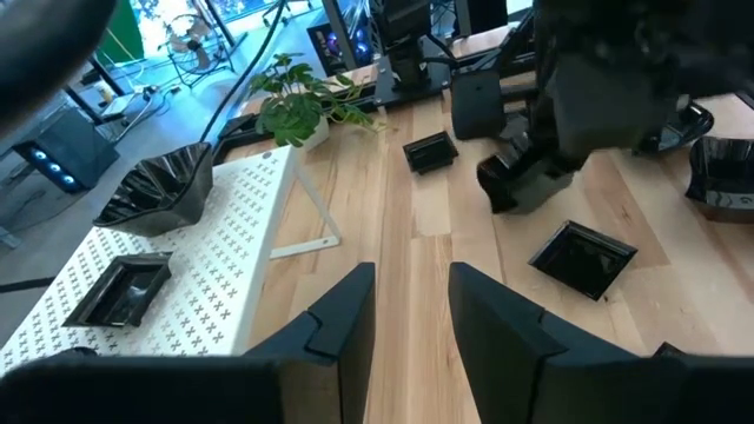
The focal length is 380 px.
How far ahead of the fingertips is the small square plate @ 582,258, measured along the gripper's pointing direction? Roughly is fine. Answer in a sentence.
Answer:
Counting only the direction the gripper points, the small square plate @ 582,258 is ahead of the jaw tips by 201 mm.
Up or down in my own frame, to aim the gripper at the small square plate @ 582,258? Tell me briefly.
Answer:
Go down.
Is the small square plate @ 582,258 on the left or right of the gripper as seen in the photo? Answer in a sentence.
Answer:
Compared with the jaws, the small square plate @ 582,258 is off to the right.
